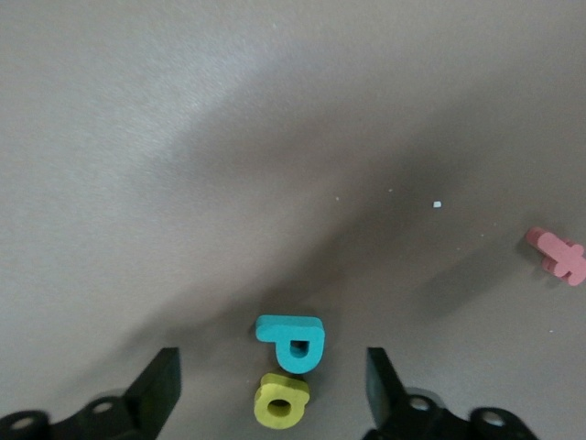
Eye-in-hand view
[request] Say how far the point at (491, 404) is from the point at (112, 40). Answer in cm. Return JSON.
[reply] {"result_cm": 24}
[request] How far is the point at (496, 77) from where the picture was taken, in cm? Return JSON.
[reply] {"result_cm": 15}
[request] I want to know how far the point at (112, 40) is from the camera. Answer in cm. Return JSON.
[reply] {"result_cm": 13}
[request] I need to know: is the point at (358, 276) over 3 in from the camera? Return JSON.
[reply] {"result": true}
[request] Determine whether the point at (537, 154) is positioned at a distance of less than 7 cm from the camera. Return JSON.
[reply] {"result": false}
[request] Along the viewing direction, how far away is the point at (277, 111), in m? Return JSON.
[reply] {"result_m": 0.14}
